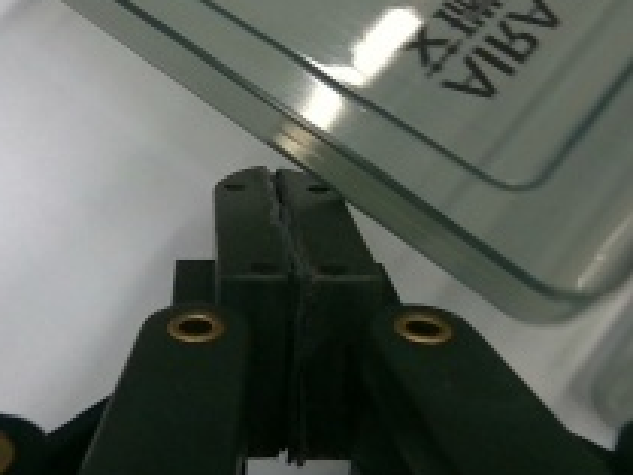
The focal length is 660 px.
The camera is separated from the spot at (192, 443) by 0.059 meters.
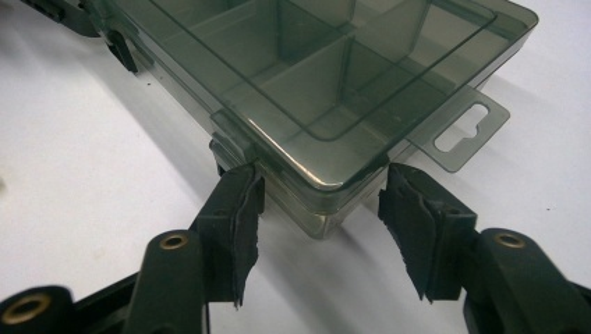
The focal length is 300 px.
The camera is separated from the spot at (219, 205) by 0.071 meters.
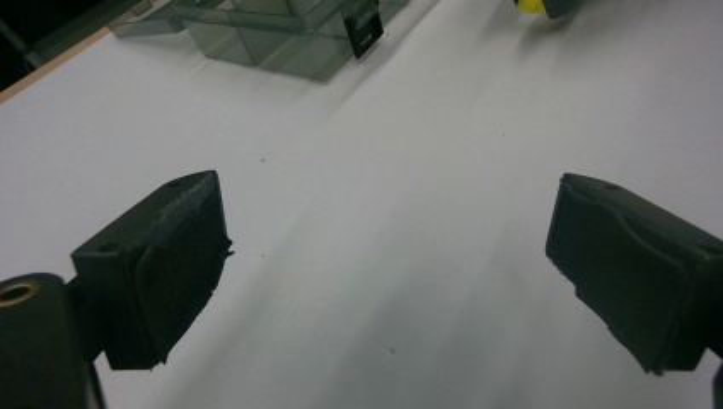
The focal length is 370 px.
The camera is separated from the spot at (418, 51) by 0.223 meters.
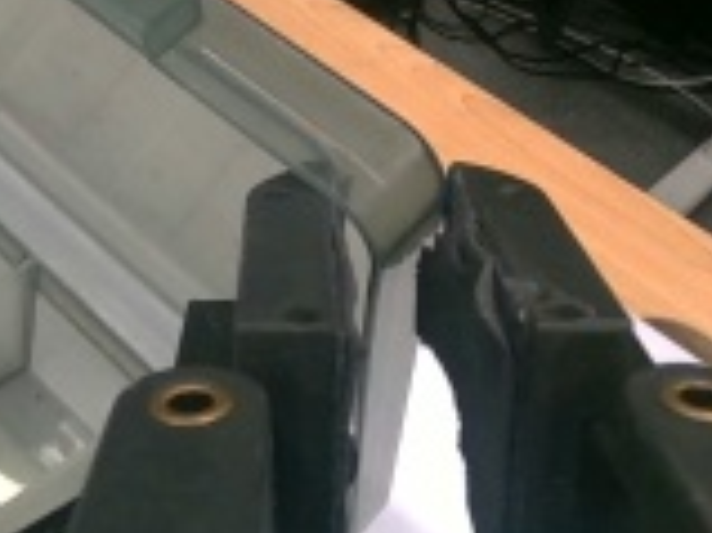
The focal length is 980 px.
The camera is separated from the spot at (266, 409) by 0.068 meters.
